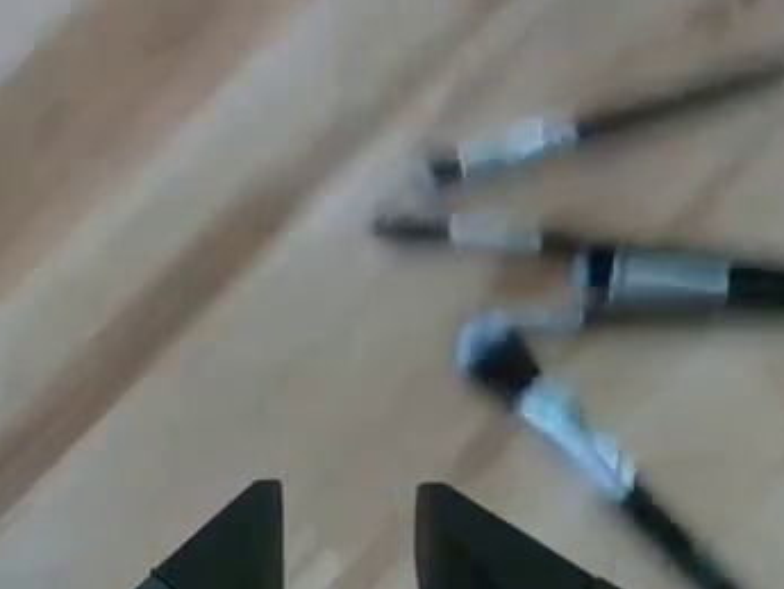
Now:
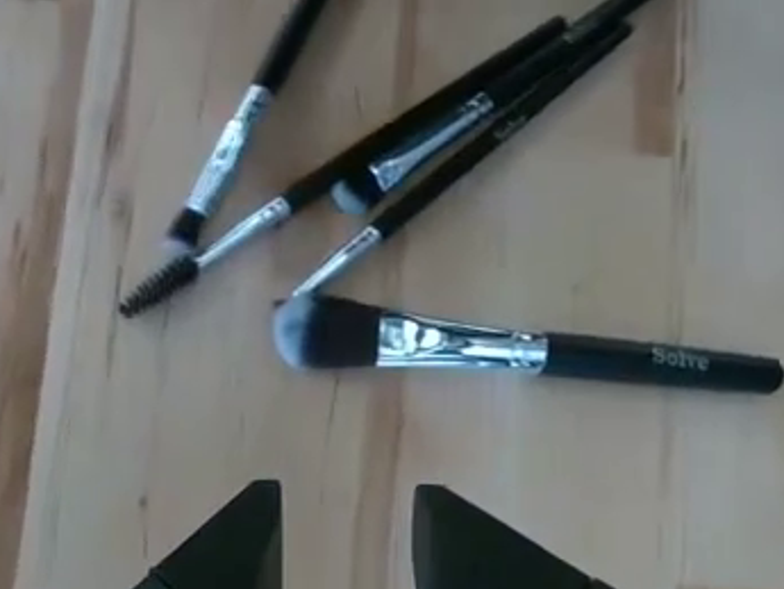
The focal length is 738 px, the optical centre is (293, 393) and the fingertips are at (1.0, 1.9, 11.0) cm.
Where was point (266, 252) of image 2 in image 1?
[499, 264]
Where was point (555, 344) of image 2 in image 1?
[640, 487]
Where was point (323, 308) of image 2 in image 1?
[511, 340]
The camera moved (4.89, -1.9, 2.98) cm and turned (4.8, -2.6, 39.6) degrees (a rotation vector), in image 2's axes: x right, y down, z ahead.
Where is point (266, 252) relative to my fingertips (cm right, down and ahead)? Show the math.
Match in image 1: (499, 264)
Lens distortion: small
Without the rotation = (499, 264) rotated by (-4.8, 2.6, -39.6) degrees = (420, 210)
Shift in x = 420 - 266 = 154 px
Pixels from centre = 420 - 293 = 127 px
Depth = (focal length * move right - pixels from centre * move ahead) / shift = (738 * 4.89 - 127 * 2.98) / 154 = (3608.82 - 378.46) / 154 = 3230.36 / 154 = 21.0 cm
Right of the camera = (x - centre x) * depth / focal length = (266 - 293) * 21.0 / 738 = -0.8 cm
Down from the camera = (y - centre y) * depth / focal length = (252 - 393) * 21.0 / 738 = -4.0 cm
From the fingertips = (right, down, depth) - fingertips = (-0.8, -4.0, 21.0) - (1.0, 1.9, 11.0) = (-1.8, -5.9, 10.0) cm
Would closing now pinch that exact spot? no
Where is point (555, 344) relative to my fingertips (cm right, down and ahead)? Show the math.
Match in image 1: (640, 487)
Lens distortion: small
Without the rotation = (640, 487) rotated by (-4.8, 2.6, -39.6) degrees = (680, 287)
Shift in x = 680 - 555 = 125 px
Pixels from centre = 680 - 293 = 387 px
Depth = (focal length * move right - pixels from centre * move ahead) / shift = (738 * 4.89 - 387 * 2.98) / 125 = (3608.82 - 1153.26) / 125 = 2455.56 / 125 = 19.6 cm
Right of the camera = (x - centre x) * depth / focal length = (555 - 293) * 19.6 / 738 = 7.0 cm
Down from the camera = (y - centre y) * depth / focal length = (344 - 393) * 19.6 / 738 = -1.3 cm
From the fingertips = (right, down, depth) - fingertips = (7.0, -1.3, 19.6) - (1.0, 1.9, 11.0) = (6.0, -3.2, 8.6) cm
Would closing now pinch that exact spot? no
